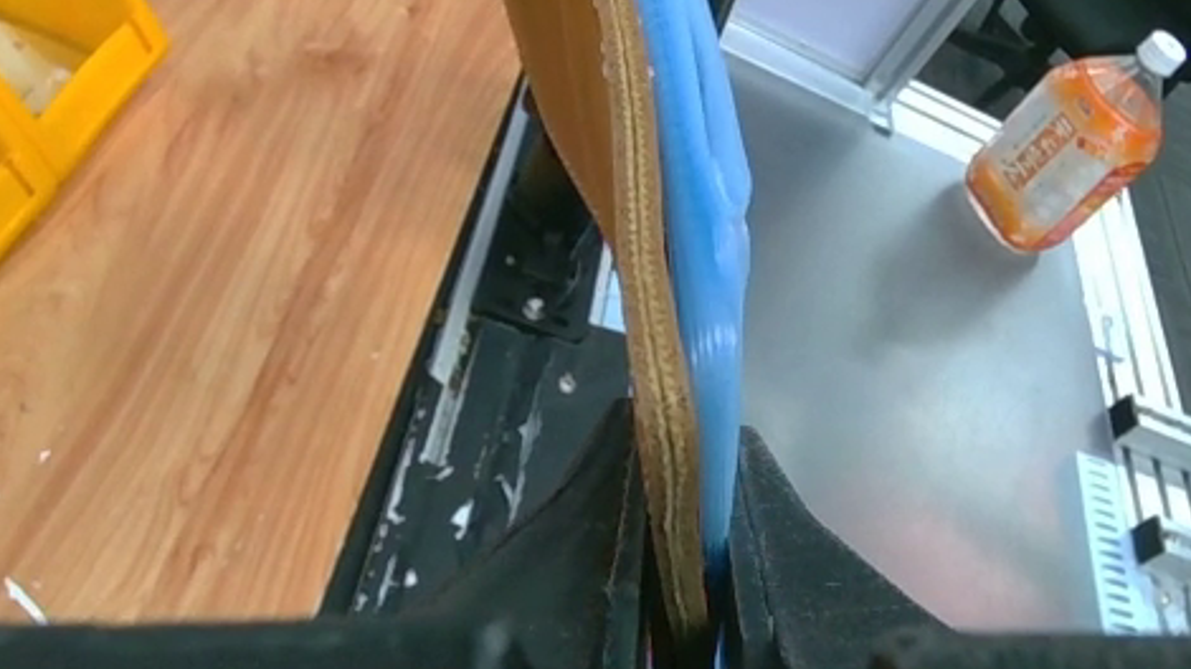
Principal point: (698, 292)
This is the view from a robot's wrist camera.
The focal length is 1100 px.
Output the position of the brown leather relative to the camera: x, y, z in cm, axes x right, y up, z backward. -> (-1.1, 2.7, -11.3)
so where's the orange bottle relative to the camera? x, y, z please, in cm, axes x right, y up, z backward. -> (29.2, 11.7, -84.0)
